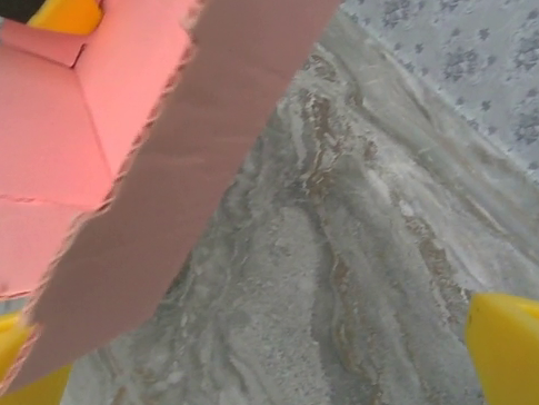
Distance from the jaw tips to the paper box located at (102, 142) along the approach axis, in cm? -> 11.7
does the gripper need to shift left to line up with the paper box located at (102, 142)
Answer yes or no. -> yes
